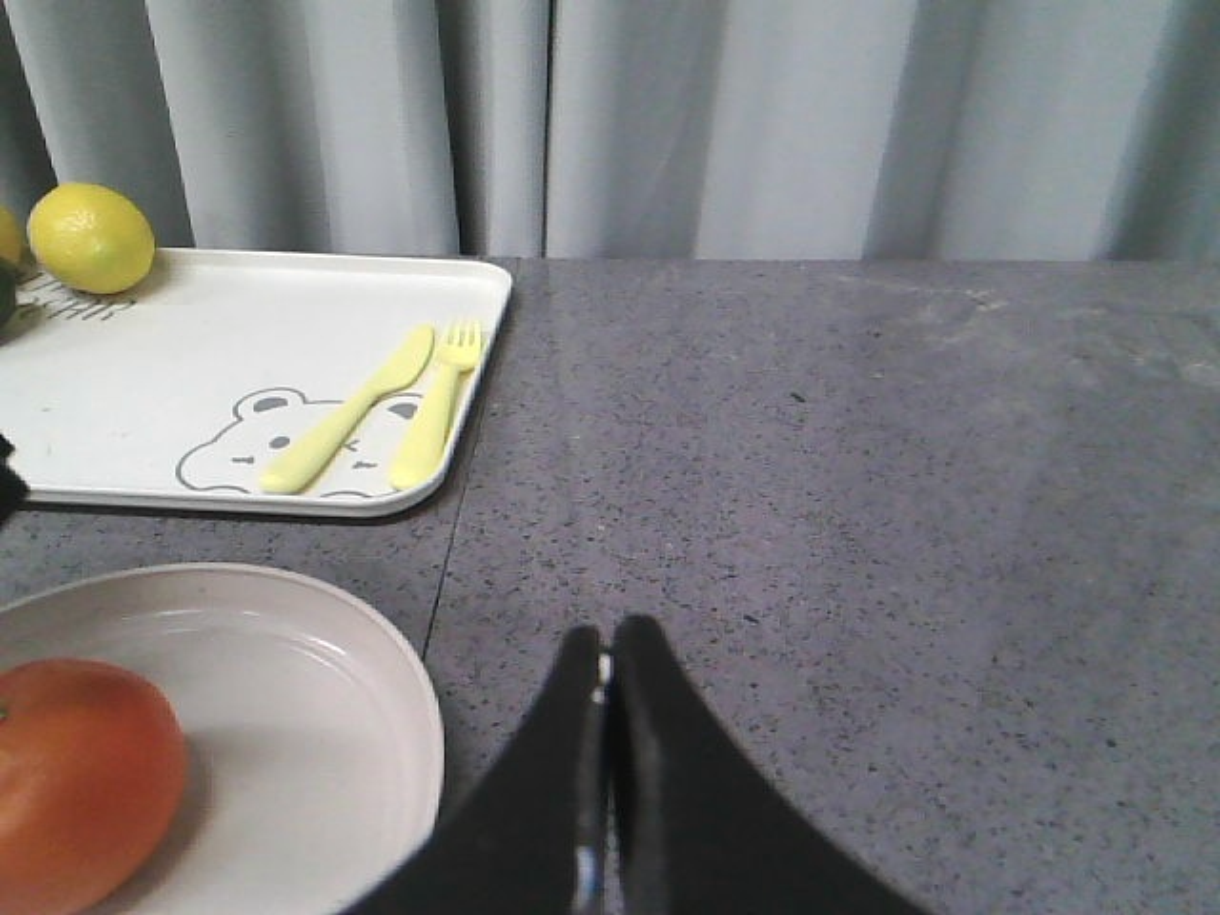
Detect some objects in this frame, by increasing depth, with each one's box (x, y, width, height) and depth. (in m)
- white tray: [0, 564, 444, 351]; 0.320 m
- yellow plastic knife: [259, 324, 176, 170]; 0.437 m
- yellow plastic fork: [389, 322, 93, 168]; 0.438 m
- white tray: [0, 250, 511, 267]; 0.500 m
- yellow lemon: [29, 183, 125, 111]; 0.557 m
- gray curtain: [0, 0, 1220, 261]; 0.627 m

